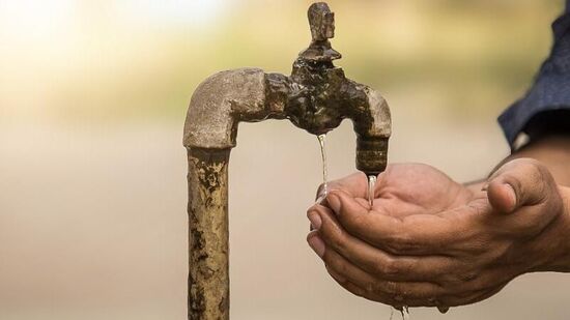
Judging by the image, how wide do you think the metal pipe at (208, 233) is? 2.3 centimeters
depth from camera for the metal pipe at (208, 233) 82.0 centimeters
